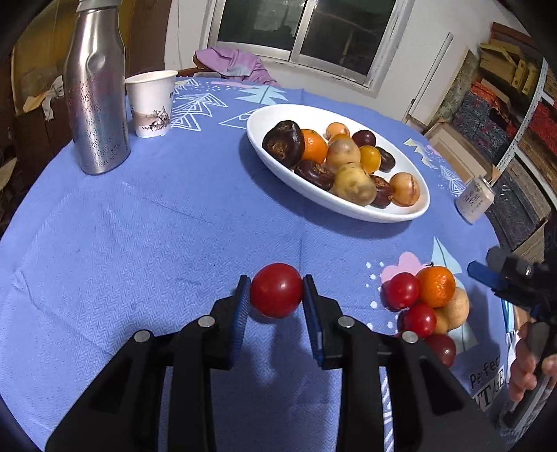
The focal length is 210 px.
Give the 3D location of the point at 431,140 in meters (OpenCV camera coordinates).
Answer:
(1.116, -0.634, 1.124)

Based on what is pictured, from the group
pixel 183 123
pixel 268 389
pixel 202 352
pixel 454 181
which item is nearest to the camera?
pixel 202 352

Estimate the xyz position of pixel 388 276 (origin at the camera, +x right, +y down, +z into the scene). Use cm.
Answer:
(10.7, 4.4, 17.8)

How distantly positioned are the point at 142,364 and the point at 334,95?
1484 mm

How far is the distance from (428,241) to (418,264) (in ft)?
0.17

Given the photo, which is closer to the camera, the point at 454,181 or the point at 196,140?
the point at 196,140

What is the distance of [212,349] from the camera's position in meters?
0.07

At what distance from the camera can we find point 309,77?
3.508 ft

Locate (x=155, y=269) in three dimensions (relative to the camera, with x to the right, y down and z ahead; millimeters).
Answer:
(-86, 29, 134)

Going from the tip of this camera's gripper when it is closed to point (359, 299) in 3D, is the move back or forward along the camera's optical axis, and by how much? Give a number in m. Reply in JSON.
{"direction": "forward", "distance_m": 0.027}

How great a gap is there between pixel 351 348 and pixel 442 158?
2.219ft

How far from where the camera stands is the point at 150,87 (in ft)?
0.58

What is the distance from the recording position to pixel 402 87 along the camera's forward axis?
102.1cm

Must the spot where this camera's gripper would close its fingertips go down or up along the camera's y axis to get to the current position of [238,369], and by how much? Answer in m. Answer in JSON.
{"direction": "down", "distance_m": 0.050}

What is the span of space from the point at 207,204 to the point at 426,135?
1.68 meters

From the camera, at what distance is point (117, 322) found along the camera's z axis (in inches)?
4.05

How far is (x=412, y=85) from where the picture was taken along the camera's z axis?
0.98m

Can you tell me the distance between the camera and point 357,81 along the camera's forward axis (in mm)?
1136

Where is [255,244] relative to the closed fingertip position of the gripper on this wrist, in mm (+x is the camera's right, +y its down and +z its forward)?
(-15, -23, 37)

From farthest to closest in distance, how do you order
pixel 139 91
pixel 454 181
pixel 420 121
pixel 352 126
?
pixel 420 121
pixel 454 181
pixel 352 126
pixel 139 91

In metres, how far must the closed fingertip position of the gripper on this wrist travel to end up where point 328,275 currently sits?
0.06

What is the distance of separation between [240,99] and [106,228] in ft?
1.10

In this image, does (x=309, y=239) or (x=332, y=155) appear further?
(x=332, y=155)

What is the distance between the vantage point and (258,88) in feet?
1.35

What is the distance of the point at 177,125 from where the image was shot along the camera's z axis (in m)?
0.26

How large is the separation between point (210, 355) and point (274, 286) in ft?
0.18

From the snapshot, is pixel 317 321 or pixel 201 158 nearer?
pixel 317 321
